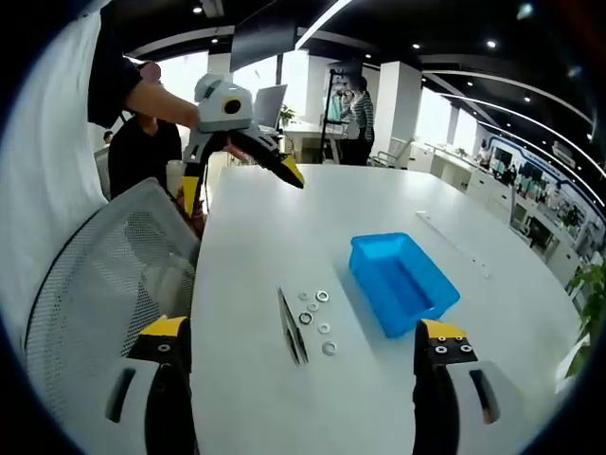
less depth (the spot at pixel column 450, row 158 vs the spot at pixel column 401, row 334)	the spot at pixel column 401, row 334
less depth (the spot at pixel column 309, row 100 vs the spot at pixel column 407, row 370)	the spot at pixel column 407, row 370
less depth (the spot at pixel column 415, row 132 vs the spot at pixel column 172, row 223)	the spot at pixel column 172, row 223
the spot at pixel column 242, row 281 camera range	28.9 centimeters
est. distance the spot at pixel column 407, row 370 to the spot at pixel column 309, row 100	443.1 centimeters
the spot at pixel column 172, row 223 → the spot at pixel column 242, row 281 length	16.3 centimeters
